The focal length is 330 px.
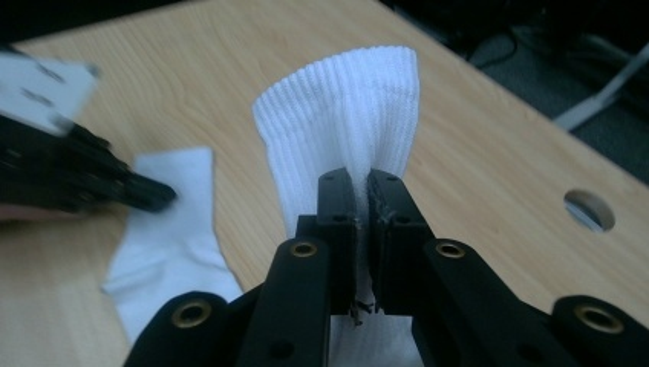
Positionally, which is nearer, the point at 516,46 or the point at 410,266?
the point at 410,266

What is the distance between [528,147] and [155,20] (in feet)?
1.68

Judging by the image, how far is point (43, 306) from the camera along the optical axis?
24.2cm

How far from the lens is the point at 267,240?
0.29 metres

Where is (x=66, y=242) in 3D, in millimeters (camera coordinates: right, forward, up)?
(-211, 271, -49)

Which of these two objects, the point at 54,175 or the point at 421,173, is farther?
the point at 421,173

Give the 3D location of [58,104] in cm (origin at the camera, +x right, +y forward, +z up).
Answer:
(-14.7, 18.3, 4.4)

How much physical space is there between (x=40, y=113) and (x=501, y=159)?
1.306 ft

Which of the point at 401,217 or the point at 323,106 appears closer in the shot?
the point at 401,217

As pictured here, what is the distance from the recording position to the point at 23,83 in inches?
6.99

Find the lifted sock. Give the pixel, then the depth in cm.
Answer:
(345, 107), 11.0 cm

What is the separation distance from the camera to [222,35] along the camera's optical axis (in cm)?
45.3

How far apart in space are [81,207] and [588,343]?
0.926 feet

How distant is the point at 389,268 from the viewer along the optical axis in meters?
0.08

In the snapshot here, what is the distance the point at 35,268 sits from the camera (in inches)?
10.12

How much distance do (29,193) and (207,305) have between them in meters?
0.23

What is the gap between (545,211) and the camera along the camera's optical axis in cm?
33.4

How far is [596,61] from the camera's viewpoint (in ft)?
5.47
